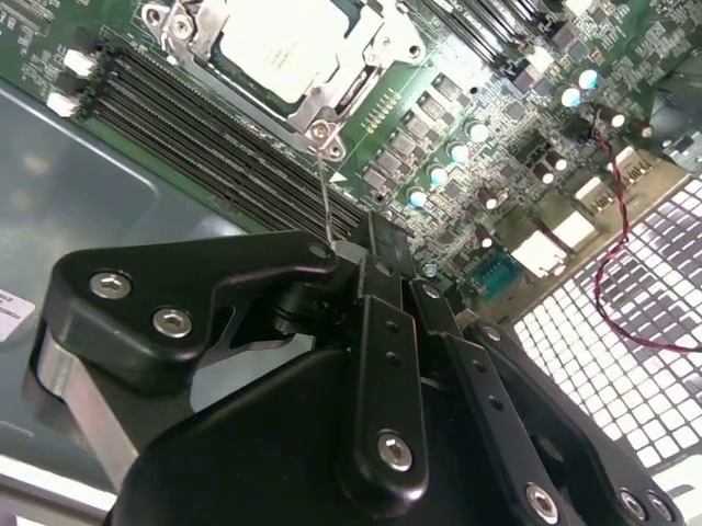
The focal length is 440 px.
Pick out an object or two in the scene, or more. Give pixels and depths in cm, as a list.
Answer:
- thin metal rod (325, 193): 21.8 cm

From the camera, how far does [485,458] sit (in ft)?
0.232

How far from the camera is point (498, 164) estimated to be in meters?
0.214

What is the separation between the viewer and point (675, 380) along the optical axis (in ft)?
0.468

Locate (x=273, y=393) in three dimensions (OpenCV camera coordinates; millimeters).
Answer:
(-13, 22, 72)

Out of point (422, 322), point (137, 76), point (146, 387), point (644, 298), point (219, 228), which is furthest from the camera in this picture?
point (219, 228)

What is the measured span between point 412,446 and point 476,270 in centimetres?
19.1

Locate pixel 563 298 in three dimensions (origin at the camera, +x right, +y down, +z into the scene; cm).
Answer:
(10.0, 1.8, 20.1)

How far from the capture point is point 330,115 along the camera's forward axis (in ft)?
0.644

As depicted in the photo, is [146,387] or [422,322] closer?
[146,387]

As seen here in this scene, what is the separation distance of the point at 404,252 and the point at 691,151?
14.0 cm

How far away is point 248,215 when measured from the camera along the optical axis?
22.6 centimetres

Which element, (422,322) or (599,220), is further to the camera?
(599,220)

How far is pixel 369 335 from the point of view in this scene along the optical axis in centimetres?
8.6

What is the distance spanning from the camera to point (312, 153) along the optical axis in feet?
0.686

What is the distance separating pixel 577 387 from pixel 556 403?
0.087 metres

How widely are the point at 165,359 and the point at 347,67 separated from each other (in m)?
0.157

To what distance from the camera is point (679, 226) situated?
0.171 metres
